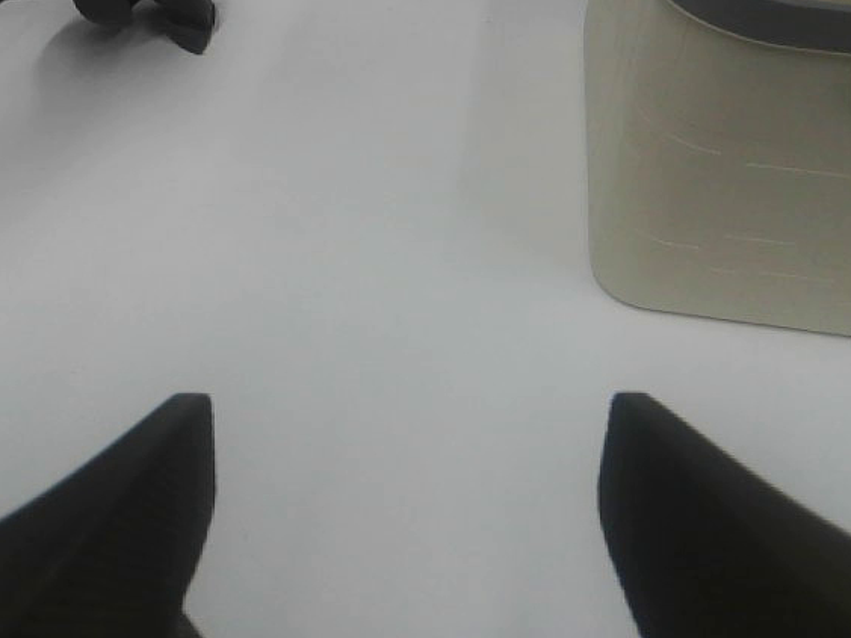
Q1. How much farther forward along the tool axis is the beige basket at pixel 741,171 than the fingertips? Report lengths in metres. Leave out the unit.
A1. 0.229

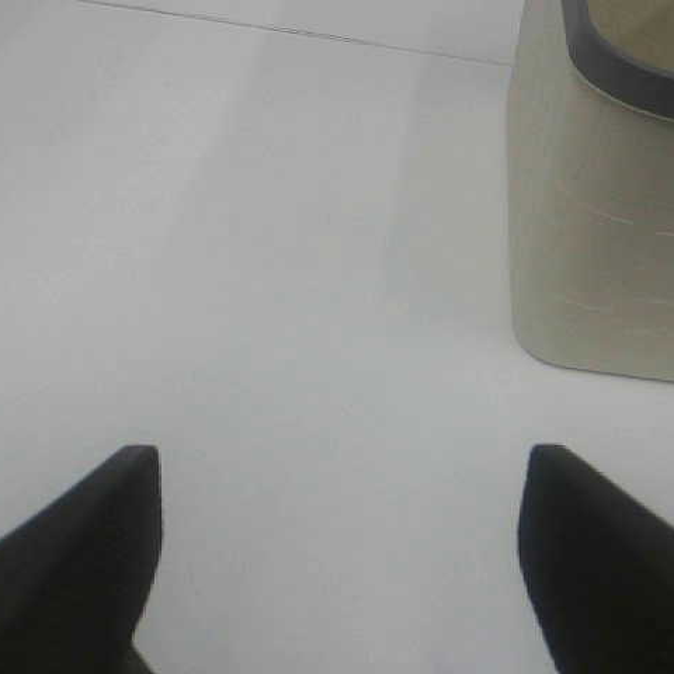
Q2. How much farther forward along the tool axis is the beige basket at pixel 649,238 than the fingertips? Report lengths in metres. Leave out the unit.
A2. 0.228

